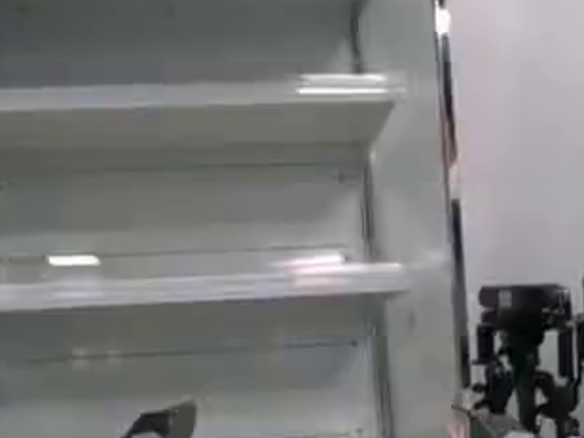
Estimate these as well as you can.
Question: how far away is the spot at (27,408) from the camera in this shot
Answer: about 132 centimetres

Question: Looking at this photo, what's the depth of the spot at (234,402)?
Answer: about 138 centimetres

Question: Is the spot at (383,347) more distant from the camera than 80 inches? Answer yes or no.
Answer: no

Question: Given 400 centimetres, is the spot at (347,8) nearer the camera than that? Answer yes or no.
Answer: yes

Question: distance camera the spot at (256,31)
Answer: about 157 centimetres

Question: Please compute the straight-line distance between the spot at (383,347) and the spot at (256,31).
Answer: about 82 centimetres

